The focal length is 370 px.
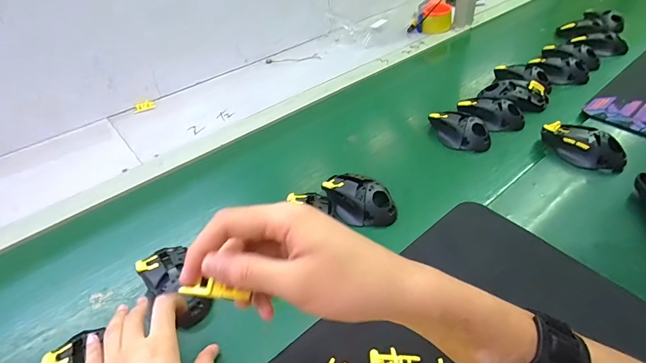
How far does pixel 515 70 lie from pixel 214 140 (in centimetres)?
59.2

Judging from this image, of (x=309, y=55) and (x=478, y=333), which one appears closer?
(x=478, y=333)

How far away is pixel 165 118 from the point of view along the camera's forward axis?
2.525 ft

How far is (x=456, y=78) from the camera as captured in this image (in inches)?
43.90

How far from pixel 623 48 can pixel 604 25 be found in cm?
10.0

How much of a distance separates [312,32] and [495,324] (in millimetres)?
970

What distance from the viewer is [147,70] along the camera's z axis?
800 millimetres

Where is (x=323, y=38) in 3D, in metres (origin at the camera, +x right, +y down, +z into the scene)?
(0.001, -0.409, 1.057)

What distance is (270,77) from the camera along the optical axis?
2.860 feet

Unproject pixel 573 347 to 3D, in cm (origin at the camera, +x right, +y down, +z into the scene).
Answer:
(15.7, 10.4, 23.2)

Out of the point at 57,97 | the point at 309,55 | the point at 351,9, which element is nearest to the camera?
the point at 57,97

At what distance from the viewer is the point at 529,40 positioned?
1.014 m

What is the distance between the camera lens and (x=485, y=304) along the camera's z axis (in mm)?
231

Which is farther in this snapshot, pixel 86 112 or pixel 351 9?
pixel 351 9

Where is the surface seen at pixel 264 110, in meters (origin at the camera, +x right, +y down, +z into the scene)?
(-0.119, -0.145, 0.751)

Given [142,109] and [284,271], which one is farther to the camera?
[142,109]

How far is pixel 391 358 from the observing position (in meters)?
0.350

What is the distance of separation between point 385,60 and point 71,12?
25.30 inches

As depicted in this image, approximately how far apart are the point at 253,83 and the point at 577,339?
769 mm

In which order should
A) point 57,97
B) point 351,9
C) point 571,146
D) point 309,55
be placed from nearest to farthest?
point 571,146 → point 57,97 → point 309,55 → point 351,9

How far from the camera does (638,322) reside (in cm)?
38.2

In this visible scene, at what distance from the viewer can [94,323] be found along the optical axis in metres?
0.426

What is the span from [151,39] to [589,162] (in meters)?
0.829
